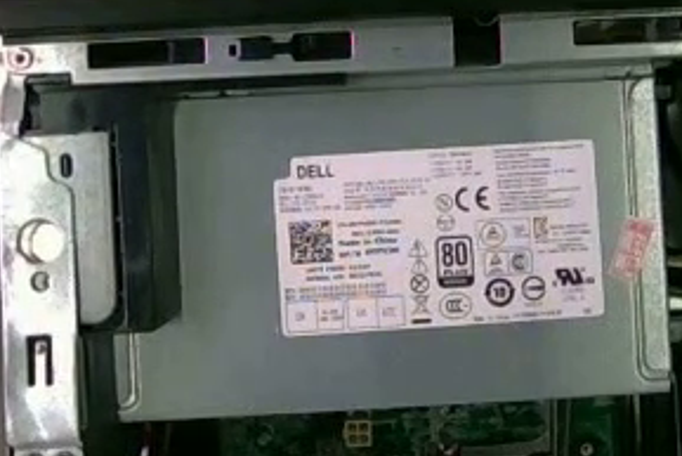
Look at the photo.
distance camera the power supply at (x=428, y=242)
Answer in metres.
Roughly 0.224 m.

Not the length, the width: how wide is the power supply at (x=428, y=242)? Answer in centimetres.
Roughly 7.6 cm.

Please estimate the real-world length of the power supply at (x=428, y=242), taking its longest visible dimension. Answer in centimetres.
Roughly 11.5 cm.

